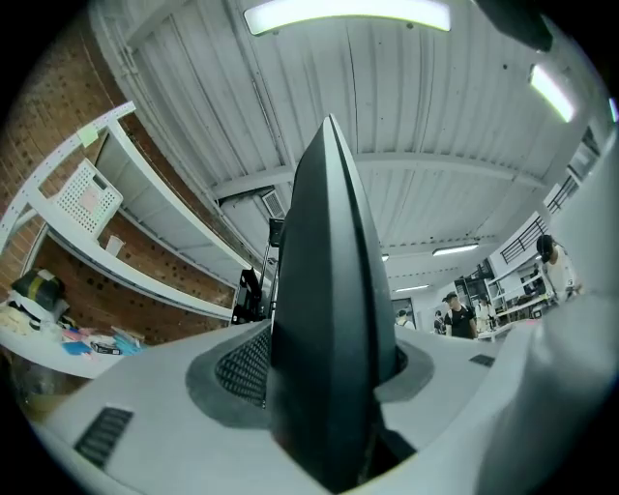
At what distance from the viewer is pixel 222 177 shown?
1.573m

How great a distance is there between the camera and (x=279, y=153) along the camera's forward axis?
137.7 centimetres

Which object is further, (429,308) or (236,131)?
(429,308)

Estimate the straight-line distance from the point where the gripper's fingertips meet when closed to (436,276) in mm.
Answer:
6409

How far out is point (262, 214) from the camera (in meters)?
1.757

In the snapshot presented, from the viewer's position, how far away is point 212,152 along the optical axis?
1282 millimetres

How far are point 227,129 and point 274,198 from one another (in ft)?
2.949

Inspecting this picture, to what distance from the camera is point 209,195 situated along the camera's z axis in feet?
4.512

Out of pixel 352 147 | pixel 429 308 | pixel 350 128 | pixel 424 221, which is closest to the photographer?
pixel 350 128

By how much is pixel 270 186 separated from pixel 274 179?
17.5 cm

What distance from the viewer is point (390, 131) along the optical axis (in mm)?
1086

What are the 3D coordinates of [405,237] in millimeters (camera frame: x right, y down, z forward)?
(1849, -214, 2545)

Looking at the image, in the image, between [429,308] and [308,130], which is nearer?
[308,130]

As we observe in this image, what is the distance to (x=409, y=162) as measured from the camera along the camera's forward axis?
3.828 ft

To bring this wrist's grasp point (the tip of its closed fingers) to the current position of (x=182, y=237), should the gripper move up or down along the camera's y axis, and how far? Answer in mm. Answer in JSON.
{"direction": "up", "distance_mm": 137}

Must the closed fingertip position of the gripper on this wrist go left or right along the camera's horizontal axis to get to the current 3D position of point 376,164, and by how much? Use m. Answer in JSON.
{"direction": "right", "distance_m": 0.635}

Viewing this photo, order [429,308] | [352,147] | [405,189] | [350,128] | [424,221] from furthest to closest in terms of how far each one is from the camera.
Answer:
[429,308] → [424,221] → [405,189] → [352,147] → [350,128]

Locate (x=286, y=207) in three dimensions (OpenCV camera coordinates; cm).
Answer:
(-34.1, -58.8, 203.0)

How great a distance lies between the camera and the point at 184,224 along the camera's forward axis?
0.737 metres

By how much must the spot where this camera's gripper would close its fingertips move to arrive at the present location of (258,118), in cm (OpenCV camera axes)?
(-49.5, -127.6, 94.8)

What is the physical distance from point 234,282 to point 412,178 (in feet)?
8.618

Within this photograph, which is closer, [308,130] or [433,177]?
[308,130]

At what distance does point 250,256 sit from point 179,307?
56.35 inches

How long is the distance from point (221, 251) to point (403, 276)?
5357 millimetres

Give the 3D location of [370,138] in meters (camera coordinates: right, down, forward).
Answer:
(0.596, -1.087, 1.184)

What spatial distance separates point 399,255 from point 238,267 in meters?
2.881

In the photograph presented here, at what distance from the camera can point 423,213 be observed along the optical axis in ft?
6.510
